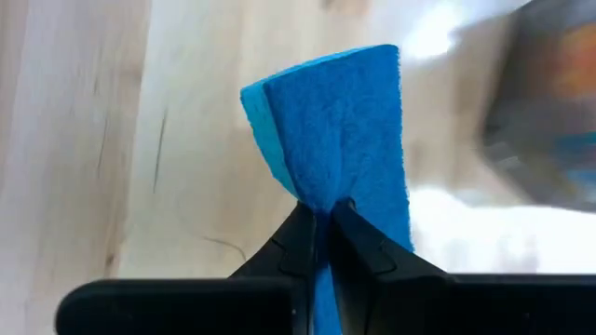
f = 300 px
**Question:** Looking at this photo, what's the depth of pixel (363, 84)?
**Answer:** Around 4.0 in.

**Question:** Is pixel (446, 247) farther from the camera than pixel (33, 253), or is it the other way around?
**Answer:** Pixel (446, 247).

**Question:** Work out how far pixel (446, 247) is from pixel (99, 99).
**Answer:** Around 9.5 in.

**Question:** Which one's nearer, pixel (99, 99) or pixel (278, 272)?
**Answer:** Pixel (278, 272).

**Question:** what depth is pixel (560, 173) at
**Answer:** Around 9.2 in.

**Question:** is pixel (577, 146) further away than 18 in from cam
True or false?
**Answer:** False.

